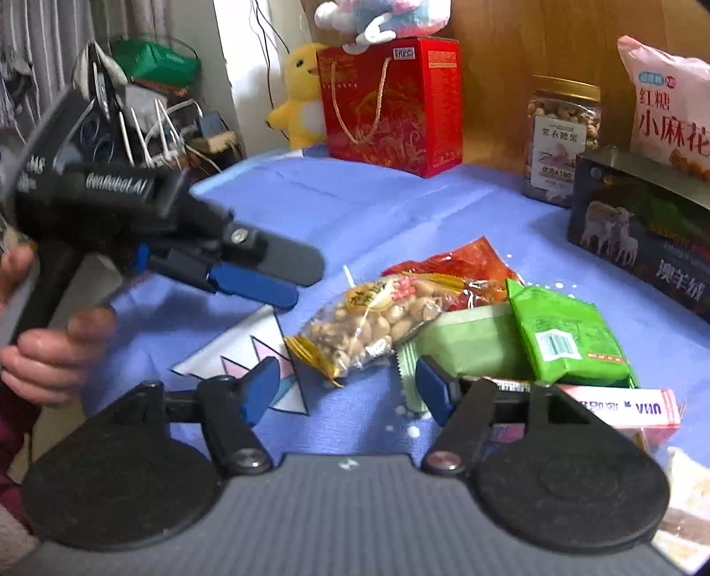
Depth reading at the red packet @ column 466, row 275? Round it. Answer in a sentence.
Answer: The red packet @ column 466, row 275 is at a depth of 9 inches.
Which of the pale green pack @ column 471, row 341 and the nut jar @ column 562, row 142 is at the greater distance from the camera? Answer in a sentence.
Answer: Depth comparison of the pale green pack @ column 471, row 341 and the nut jar @ column 562, row 142: the farther is the nut jar.
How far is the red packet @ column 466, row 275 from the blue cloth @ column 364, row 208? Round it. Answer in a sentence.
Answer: The direct distance between the red packet @ column 466, row 275 and the blue cloth @ column 364, row 208 works out to 6 inches.
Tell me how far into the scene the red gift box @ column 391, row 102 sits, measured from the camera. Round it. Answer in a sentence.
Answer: The z-distance from the camera to the red gift box @ column 391, row 102 is 15 inches.
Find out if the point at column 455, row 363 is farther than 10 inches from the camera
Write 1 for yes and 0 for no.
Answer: 0
